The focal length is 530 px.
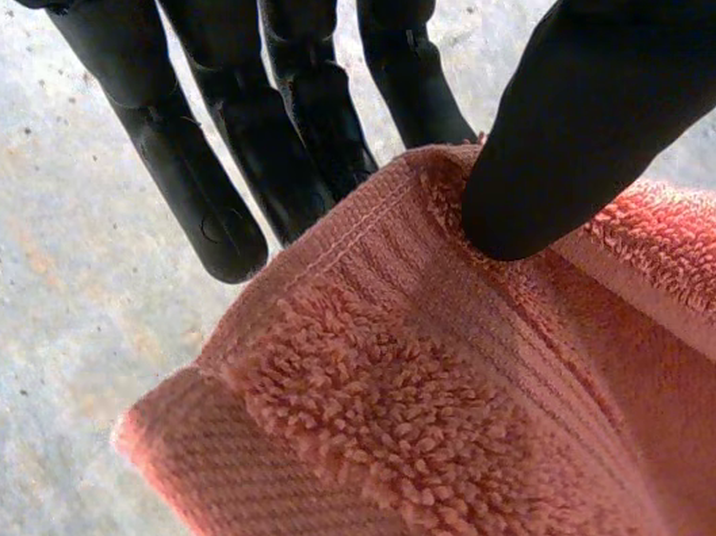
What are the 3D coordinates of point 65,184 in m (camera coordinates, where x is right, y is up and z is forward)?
(-0.367, 0.105, 0.677)

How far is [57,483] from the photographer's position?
633 mm

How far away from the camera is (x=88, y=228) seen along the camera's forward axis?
676mm

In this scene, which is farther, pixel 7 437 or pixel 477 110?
pixel 477 110

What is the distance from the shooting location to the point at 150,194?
694mm

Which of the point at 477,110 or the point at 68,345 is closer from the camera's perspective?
the point at 68,345

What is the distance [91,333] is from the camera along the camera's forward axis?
2.167ft

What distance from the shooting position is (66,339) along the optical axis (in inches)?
25.81

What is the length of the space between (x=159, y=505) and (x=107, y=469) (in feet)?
0.249

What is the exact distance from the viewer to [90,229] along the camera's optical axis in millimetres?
676

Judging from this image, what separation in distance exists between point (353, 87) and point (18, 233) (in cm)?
48.3

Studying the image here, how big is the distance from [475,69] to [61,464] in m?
0.782

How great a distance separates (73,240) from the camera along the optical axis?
67.1cm

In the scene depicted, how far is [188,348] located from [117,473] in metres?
0.168

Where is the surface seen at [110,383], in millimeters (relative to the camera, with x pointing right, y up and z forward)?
(-303, -142, 657)

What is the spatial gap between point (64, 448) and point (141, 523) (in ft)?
0.421

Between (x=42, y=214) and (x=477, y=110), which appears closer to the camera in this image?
(x=42, y=214)

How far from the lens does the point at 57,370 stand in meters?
0.649

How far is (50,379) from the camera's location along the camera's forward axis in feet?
2.122

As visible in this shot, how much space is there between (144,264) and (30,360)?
0.565 ft

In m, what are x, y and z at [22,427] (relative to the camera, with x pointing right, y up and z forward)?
(-0.397, -0.188, 0.635)
